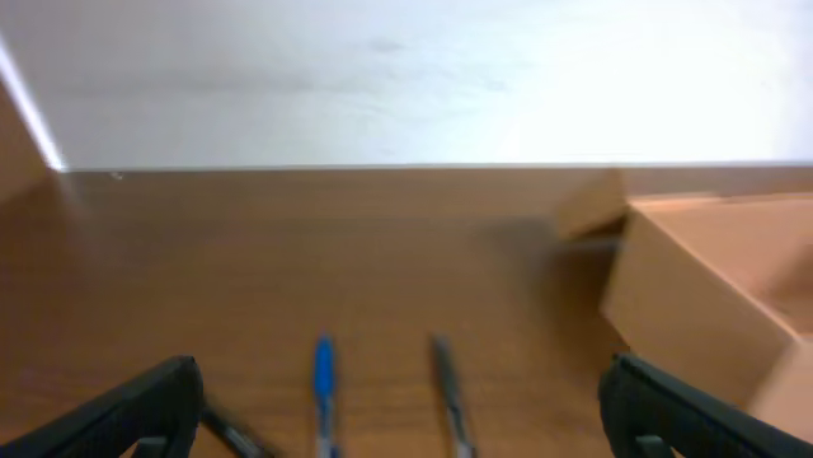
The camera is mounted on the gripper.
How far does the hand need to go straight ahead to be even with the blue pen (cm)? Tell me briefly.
About 14.6 cm.
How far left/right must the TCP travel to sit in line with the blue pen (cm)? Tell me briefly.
About 6.0 cm to the left.
